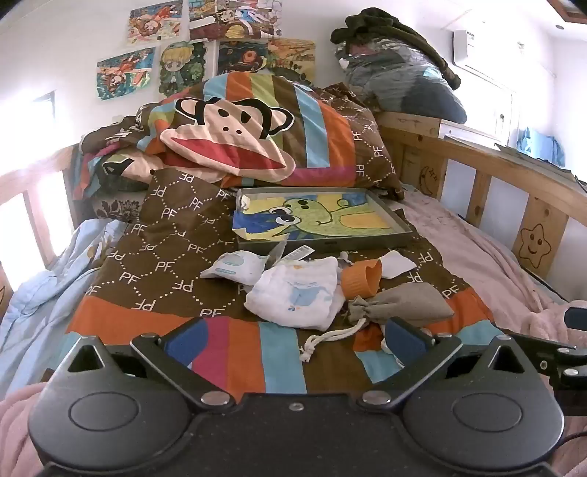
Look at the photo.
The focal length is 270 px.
* **sensor-to-grey tray at column 405, row 229 distance:** 59 cm
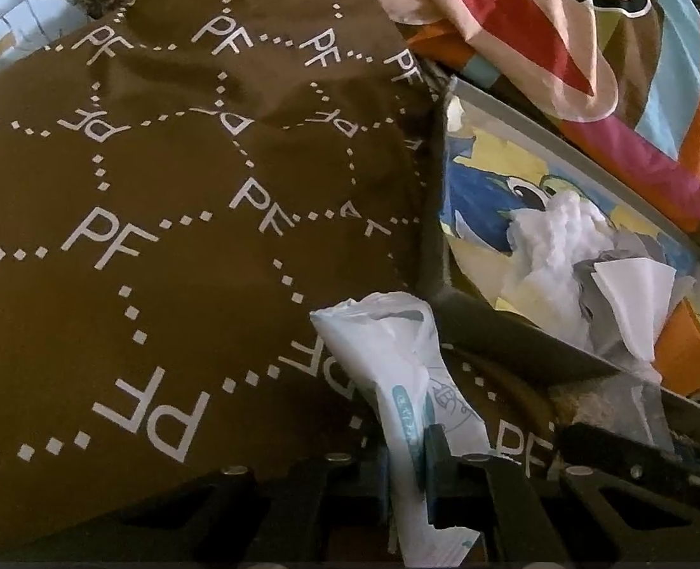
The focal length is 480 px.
* **sensor-to-tray at column 504, row 331 distance:** 21 cm
